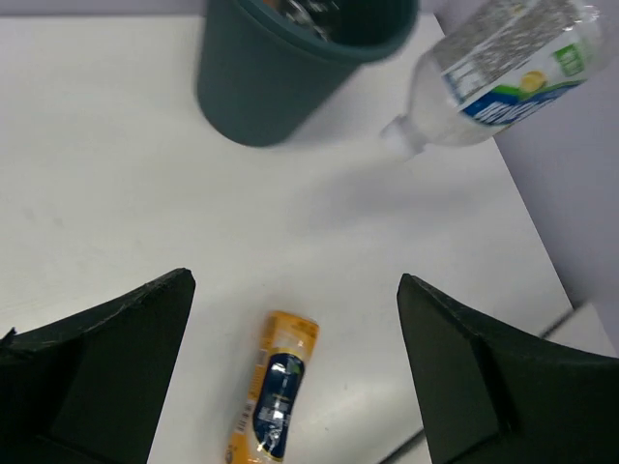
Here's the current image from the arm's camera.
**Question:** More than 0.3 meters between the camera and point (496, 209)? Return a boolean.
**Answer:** true

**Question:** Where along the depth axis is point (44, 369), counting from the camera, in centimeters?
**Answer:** 6.7 centimeters

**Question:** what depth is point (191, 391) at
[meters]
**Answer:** 0.432 meters

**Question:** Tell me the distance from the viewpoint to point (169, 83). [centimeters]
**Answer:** 51.7 centimeters

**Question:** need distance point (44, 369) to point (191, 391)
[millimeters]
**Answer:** 407 millimeters

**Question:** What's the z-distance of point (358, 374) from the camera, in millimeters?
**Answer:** 528 millimeters

